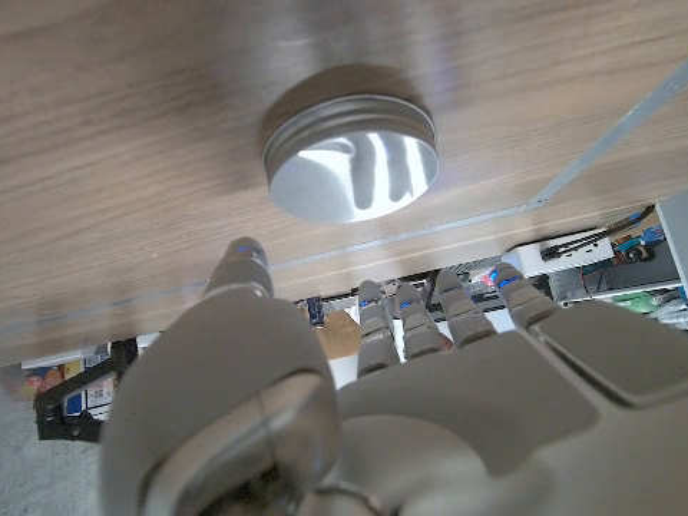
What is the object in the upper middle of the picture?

It is a round, shiny silver metal tin or lid.

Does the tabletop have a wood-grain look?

Yes, it does.

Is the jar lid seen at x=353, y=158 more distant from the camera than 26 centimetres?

No

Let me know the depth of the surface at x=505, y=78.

12.8 centimetres

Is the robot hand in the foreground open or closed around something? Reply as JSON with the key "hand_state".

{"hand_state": "open"}

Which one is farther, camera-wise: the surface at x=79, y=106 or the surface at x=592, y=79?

The surface at x=592, y=79

